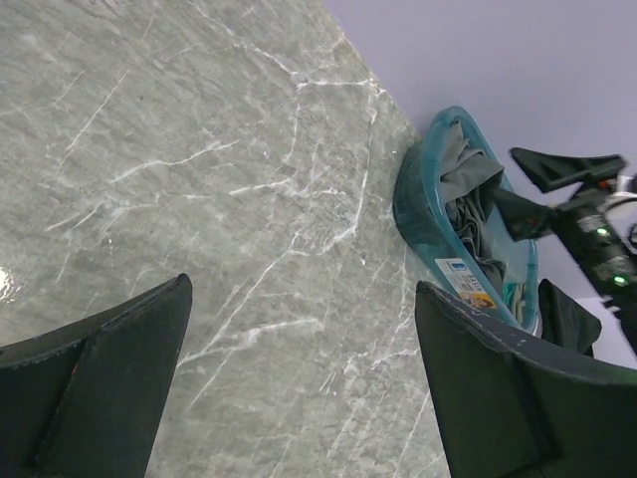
- Is the tub at x=423, y=214 or is point x=517, y=313 the farther one from the camera?
- Point x=517, y=313 is the more distant one.
- how much deeper in the frame is point x=467, y=71 than point x=479, y=354
- 0.462m, approximately.
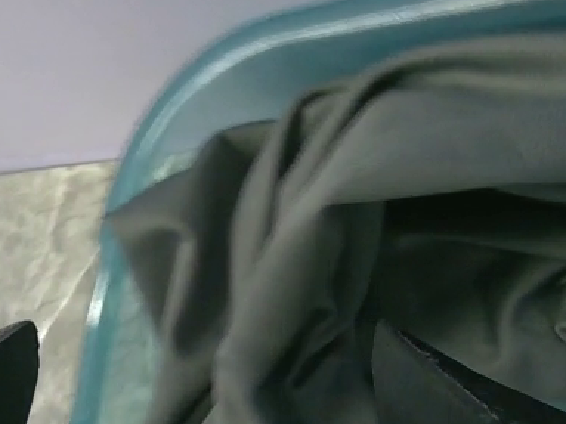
- Is point x=296, y=223 or is point x=182, y=344 the farther one from the camera?
- Point x=182, y=344 is the more distant one.
